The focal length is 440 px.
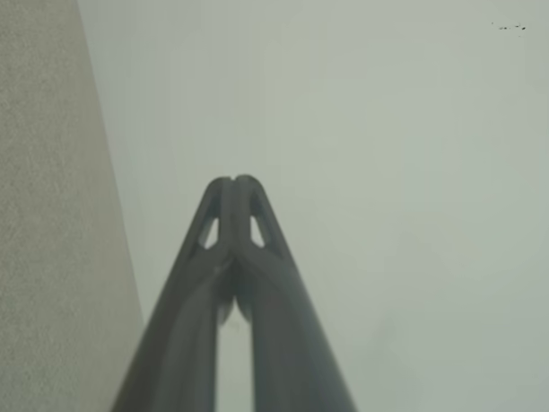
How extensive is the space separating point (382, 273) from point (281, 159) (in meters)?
0.317

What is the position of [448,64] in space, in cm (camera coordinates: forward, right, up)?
(59.1, 23.7, 19.4)

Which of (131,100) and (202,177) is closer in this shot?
(131,100)

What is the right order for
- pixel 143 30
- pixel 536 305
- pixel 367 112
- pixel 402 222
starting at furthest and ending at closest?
pixel 536 305 > pixel 402 222 > pixel 367 112 > pixel 143 30

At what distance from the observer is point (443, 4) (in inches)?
21.26

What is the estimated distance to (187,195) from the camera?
72.0cm

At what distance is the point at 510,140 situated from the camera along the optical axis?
0.668 meters

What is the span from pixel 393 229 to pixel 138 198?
43.6cm

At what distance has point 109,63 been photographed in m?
0.570

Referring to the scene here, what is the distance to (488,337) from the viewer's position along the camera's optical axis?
96.1cm

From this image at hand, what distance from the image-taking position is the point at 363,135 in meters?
0.659

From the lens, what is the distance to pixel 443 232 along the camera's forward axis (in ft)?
2.551

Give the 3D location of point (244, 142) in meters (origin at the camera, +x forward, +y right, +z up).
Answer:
(0.661, -0.046, 0.098)

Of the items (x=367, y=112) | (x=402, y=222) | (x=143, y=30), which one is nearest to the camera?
(x=143, y=30)

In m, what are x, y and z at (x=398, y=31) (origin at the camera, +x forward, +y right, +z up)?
(0.560, 0.163, 0.228)

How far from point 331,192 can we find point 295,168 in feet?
0.254

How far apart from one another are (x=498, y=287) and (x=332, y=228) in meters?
0.356

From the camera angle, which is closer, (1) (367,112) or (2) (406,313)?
(1) (367,112)

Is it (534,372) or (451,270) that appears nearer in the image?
(451,270)

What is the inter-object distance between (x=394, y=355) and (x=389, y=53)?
68.5 cm

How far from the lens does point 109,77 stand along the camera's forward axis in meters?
0.583

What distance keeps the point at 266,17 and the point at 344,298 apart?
1.854 ft

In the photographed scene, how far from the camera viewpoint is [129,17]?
1.744ft
